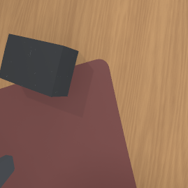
the spot at (41, 27) → the block at pixel (38, 65) length	4.6 centimetres
camera depth of the block at pixel (38, 65)	16.0 centimetres
the spot at (133, 142) distance from viewpoint	15.9 centimetres
nearer to lens (the spot at (34, 67) / the spot at (41, 27))	the spot at (34, 67)
the spot at (166, 43) distance from viewpoint	14.9 centimetres
the spot at (166, 43) → the spot at (119, 28) length	3.6 centimetres
